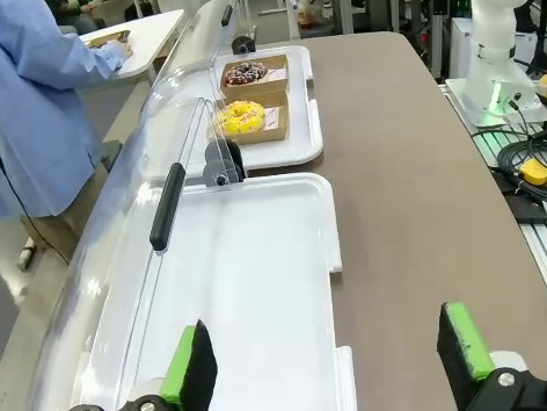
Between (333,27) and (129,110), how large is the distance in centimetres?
153.8

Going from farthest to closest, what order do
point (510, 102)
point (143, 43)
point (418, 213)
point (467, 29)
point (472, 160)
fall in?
point (467, 29), point (143, 43), point (510, 102), point (472, 160), point (418, 213)

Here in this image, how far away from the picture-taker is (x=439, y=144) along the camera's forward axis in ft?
2.142

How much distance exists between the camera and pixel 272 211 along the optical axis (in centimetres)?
58.4

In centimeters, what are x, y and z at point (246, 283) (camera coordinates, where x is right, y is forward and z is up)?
(-3.3, 50.2, -9.5)

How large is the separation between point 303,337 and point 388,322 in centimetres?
9.7

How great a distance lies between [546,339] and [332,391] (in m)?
0.249

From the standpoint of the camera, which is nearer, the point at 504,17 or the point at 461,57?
the point at 504,17

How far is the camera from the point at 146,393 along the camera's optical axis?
0.354 feet

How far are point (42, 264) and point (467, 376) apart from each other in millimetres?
2099

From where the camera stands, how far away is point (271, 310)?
47.0 cm

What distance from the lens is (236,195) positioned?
0.613 metres

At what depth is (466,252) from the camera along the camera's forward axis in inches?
19.31

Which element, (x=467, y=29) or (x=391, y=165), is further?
(x=467, y=29)

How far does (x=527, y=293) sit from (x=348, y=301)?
22.1 centimetres

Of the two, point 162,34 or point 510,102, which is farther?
point 162,34

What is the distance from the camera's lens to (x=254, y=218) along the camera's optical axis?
58.0 centimetres

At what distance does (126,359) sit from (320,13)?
273.9 centimetres

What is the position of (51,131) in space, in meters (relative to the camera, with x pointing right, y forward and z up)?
(-0.466, 0.788, 0.152)

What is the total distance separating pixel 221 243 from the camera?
0.558 meters

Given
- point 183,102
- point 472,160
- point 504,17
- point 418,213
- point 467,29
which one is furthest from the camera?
point 467,29

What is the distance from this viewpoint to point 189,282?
51.9cm

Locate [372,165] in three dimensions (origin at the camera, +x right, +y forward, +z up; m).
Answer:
(0.154, 0.638, 0.062)
